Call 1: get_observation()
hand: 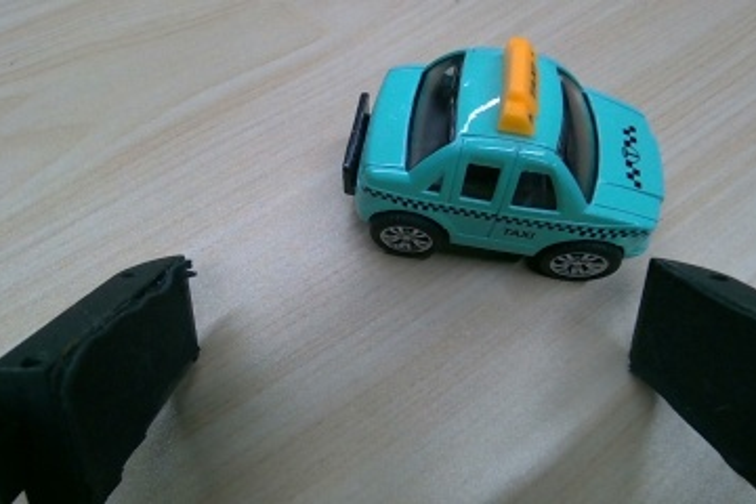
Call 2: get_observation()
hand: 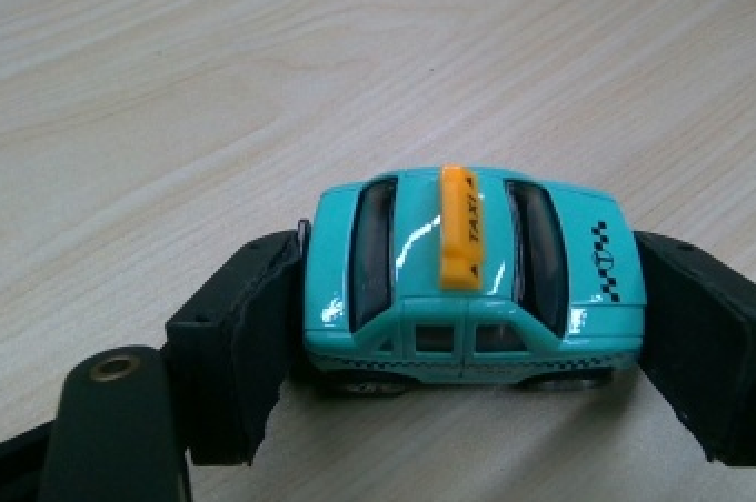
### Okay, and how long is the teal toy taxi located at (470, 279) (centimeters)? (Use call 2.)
Looks like 5.5 centimetres.

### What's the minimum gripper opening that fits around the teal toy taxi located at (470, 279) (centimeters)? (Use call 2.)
About 3.5 centimetres across.

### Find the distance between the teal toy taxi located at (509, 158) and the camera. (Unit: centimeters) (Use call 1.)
Depth: 8.5 centimetres.

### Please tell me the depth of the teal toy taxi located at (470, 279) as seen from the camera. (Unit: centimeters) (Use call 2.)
I'd estimate 6.9 centimetres.

